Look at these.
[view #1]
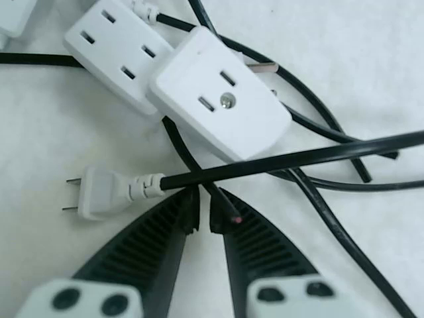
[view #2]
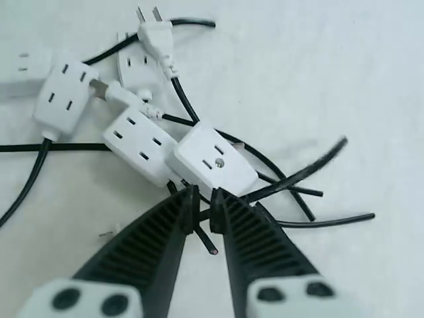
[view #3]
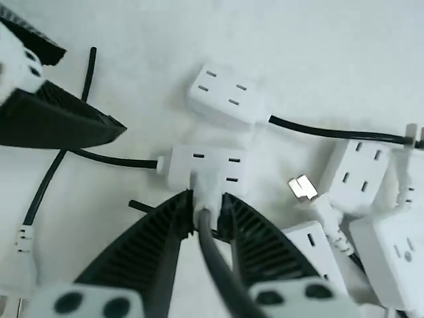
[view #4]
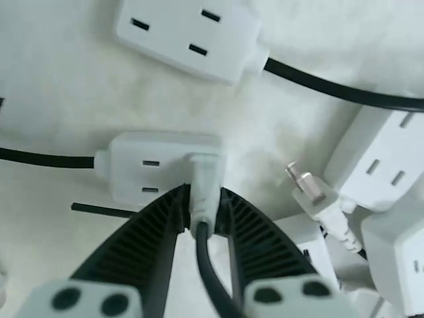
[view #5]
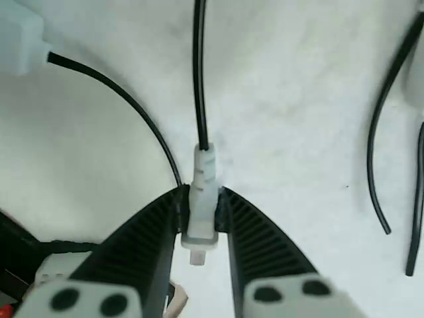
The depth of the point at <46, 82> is 16cm.
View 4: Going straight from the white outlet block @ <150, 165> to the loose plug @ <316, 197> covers 7cm.
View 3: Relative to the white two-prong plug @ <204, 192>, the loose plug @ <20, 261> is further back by 5cm.
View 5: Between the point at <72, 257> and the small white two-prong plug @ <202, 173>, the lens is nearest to the small white two-prong plug @ <202, 173>.
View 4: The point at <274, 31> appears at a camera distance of 11cm.
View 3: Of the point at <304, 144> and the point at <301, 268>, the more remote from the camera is the point at <304, 144>.
